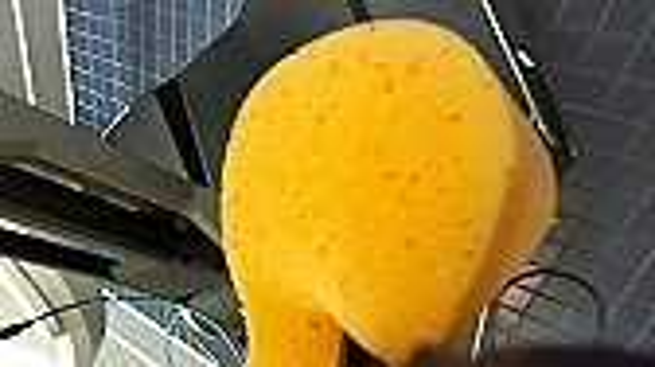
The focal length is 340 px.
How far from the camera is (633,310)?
55.4 cm

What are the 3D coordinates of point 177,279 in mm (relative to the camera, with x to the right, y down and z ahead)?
(-141, 93, 340)

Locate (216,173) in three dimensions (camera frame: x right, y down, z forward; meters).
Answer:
(-0.154, -0.019, 0.514)

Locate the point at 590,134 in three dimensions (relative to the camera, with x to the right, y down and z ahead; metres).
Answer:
(0.405, -0.077, 0.503)

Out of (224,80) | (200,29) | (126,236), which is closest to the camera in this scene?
(126,236)

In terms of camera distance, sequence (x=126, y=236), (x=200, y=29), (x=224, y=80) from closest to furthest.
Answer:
1. (x=126, y=236)
2. (x=224, y=80)
3. (x=200, y=29)

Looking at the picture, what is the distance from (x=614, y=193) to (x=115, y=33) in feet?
3.661

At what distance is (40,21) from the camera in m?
0.921

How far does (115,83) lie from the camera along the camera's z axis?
0.937 metres

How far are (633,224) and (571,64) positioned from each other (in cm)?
26.3

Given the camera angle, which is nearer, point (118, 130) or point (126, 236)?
point (126, 236)

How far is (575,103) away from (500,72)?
0.308 metres

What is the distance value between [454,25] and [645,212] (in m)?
0.464

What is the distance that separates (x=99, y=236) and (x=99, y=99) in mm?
928

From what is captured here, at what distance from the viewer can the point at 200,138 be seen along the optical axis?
1.715 feet

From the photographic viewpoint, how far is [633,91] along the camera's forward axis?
466 millimetres

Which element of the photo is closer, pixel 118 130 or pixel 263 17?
pixel 263 17

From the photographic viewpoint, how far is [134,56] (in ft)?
2.849

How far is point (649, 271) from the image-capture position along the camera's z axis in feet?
1.729

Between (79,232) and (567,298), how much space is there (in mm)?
702

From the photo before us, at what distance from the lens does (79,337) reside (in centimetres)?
60.7

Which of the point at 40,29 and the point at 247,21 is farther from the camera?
the point at 40,29

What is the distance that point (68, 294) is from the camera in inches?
25.14
